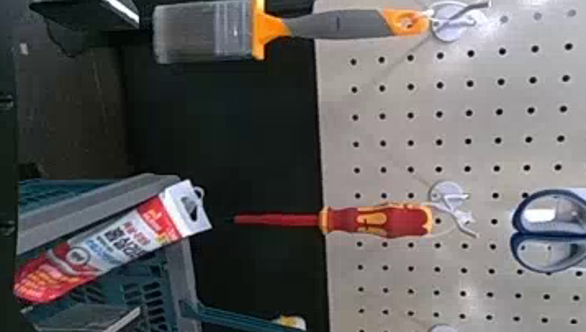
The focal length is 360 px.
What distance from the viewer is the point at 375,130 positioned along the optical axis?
37.6cm

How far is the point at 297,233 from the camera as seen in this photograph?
43.5 cm

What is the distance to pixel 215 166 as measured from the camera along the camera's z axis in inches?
17.47

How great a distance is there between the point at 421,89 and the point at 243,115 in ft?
0.66

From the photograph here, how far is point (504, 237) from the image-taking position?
0.36 metres

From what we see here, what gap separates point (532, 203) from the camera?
0.27m

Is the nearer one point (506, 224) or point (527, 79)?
point (527, 79)

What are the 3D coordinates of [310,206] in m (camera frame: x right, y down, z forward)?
(0.021, 0.049, 0.426)

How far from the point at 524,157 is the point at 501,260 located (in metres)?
0.12

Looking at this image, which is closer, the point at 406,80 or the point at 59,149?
the point at 406,80

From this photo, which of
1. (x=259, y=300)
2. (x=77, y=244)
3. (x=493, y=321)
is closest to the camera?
(x=77, y=244)

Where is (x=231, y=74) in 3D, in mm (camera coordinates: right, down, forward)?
(-70, -106, 419)

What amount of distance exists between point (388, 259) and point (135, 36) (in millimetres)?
401

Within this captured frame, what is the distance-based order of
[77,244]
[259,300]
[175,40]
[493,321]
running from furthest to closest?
[259,300] > [493,321] > [175,40] > [77,244]

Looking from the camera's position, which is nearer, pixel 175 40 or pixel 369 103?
pixel 175 40

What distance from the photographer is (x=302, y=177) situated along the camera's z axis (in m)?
0.42

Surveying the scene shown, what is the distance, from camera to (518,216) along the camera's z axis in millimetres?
276

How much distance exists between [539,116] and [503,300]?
0.20 metres

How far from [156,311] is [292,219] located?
158 millimetres

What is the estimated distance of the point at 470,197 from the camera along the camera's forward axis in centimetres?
36.4

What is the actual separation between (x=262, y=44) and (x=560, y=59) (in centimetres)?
27.9

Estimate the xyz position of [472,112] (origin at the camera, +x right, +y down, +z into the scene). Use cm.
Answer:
(18.2, -5.5, 34.8)

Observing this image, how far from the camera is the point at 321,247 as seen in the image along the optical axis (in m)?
0.43
